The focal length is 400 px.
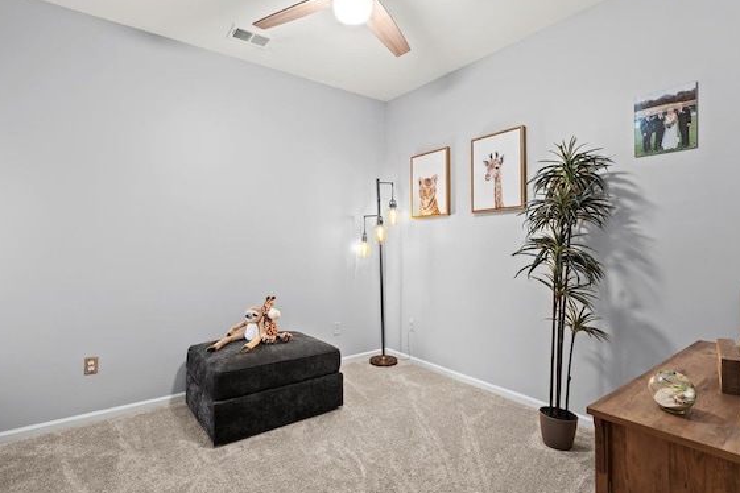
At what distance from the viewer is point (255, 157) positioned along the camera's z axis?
340 centimetres

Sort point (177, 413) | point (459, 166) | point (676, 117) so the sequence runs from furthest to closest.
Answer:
point (459, 166) → point (177, 413) → point (676, 117)

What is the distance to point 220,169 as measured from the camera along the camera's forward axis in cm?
322

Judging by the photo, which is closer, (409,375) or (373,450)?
(373,450)

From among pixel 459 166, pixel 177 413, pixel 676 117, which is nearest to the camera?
pixel 676 117

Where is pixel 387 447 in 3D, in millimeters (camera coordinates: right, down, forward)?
(100, 1172, 2320)

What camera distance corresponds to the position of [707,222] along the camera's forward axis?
6.94 feet

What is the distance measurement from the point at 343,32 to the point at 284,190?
1.39m

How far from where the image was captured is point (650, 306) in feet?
7.61

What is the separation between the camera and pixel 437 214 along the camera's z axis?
3656 millimetres

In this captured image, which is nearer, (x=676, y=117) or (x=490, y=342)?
(x=676, y=117)

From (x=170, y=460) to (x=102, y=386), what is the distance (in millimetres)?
932

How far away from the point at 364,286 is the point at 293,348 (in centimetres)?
143

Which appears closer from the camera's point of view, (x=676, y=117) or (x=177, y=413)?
(x=676, y=117)

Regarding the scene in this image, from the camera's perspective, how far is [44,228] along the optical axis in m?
2.51

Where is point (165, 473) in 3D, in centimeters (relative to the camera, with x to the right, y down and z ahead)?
(-106, 118, 205)

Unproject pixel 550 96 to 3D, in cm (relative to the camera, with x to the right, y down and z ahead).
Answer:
(128, -106, 281)

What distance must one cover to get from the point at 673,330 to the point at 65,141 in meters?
3.88

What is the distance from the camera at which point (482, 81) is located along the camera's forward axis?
3260 mm

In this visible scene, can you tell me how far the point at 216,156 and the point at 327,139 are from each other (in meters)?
1.10

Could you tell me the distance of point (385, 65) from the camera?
3.41m

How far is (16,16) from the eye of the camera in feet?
7.94

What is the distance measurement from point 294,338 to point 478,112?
2.37m
